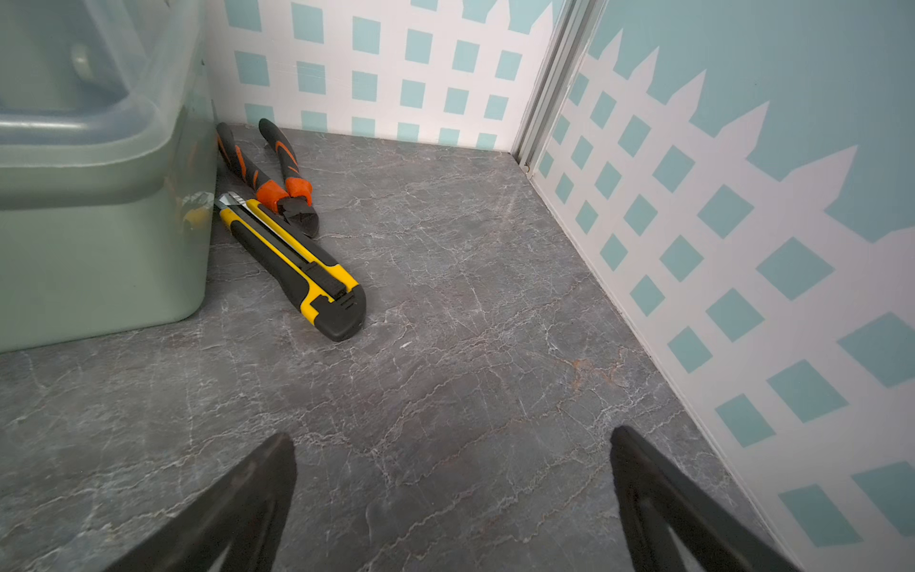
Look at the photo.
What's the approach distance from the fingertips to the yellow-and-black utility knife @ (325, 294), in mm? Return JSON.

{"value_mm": 117}

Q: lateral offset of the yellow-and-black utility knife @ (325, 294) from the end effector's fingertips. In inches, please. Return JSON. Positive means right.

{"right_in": -3.2}

